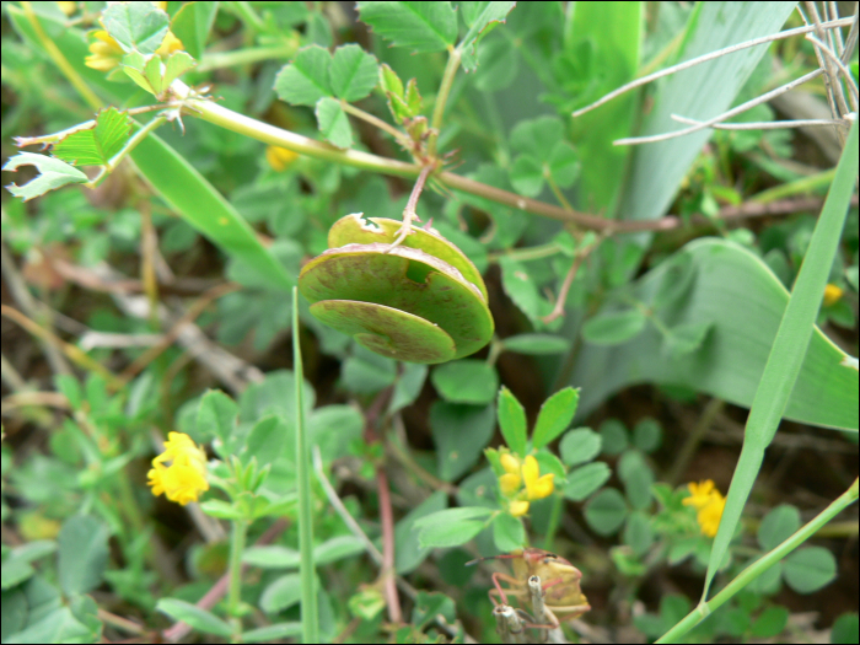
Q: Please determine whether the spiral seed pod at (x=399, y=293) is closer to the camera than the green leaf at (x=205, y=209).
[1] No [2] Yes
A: [2]
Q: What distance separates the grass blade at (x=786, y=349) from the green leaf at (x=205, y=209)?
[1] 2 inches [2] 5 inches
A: [1]
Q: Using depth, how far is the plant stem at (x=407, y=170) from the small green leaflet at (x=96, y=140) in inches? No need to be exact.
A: 1 inch
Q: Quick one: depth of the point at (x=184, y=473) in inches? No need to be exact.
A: 3 inches
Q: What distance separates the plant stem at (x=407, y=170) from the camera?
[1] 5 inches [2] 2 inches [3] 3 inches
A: [3]
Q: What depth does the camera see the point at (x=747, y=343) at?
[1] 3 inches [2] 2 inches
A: [1]
